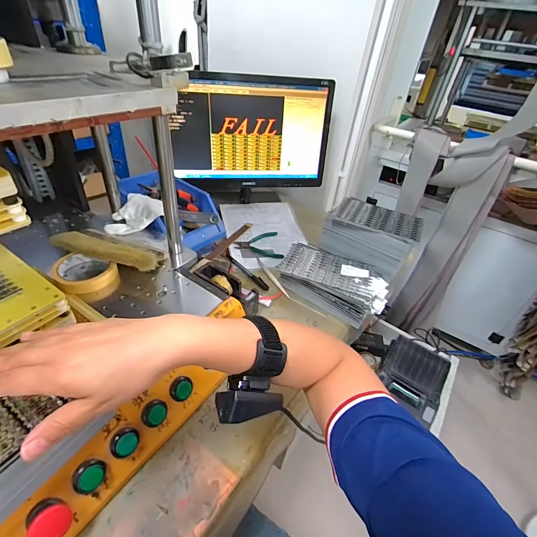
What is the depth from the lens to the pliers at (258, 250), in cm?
77.2
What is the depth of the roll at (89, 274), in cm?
51.1
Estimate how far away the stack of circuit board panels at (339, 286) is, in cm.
66.0
